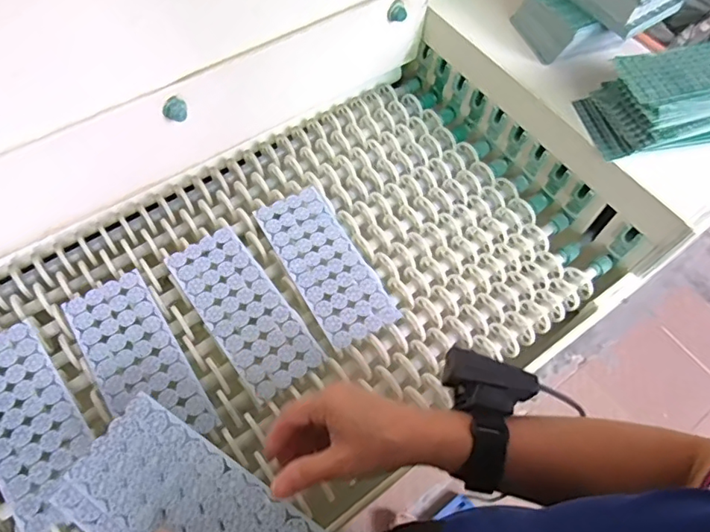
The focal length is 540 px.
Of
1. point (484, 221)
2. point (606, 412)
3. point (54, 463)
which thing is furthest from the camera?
point (606, 412)

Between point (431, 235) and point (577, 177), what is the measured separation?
0.182 metres

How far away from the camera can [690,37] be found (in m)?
2.077

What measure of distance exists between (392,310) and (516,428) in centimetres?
19.0

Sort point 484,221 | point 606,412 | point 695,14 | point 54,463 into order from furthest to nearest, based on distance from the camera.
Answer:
point 695,14, point 606,412, point 484,221, point 54,463

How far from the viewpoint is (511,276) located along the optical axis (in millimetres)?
618

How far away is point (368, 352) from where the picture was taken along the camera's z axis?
0.567 m

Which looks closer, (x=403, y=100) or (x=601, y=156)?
(x=601, y=156)

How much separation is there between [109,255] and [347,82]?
381mm

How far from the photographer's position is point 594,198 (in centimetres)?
61.9

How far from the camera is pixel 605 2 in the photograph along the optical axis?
572 mm

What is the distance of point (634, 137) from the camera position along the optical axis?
55.4 cm

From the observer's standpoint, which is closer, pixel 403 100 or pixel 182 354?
pixel 182 354

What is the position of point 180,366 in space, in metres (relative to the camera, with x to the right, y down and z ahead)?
(-0.170, 0.099, 0.524)

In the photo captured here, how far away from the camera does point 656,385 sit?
63.18 inches

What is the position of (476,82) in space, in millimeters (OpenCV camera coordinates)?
(154, -233, 679)

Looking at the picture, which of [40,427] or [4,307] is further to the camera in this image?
[4,307]

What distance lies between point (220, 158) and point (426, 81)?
311 mm

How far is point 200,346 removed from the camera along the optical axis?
557mm

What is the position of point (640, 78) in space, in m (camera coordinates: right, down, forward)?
(0.281, -0.185, 0.527)

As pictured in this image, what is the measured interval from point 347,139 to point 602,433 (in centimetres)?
46.4

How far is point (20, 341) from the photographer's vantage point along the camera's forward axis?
1.730 feet

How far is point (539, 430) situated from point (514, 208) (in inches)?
12.89
